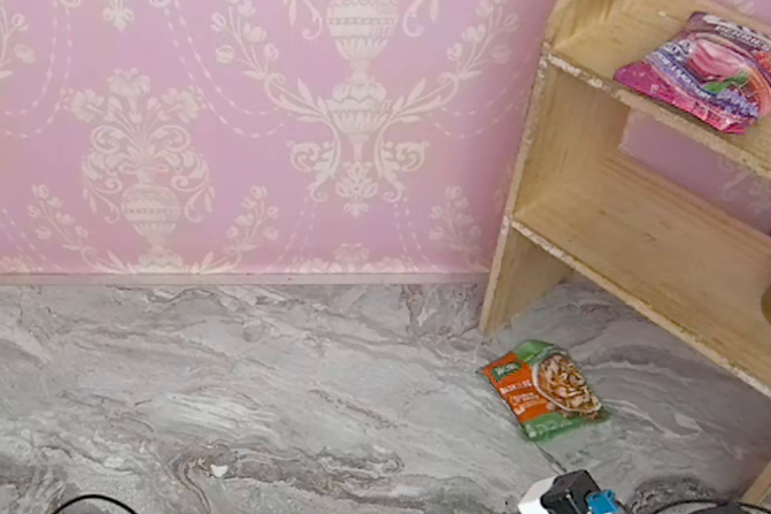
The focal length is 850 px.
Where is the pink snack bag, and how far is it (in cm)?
(727, 75), 76.1 cm
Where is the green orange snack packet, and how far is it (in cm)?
(540, 386), 110.3 cm
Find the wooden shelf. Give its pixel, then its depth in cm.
(758, 209), 118.8 cm
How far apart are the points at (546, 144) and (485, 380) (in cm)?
31.4
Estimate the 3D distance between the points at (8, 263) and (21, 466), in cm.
36.4
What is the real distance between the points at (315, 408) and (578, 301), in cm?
41.9
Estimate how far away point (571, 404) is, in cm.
108.8
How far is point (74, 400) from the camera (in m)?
1.101
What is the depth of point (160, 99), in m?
1.051
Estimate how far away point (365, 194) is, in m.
1.157
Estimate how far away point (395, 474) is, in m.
1.027
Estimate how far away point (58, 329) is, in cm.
118.1
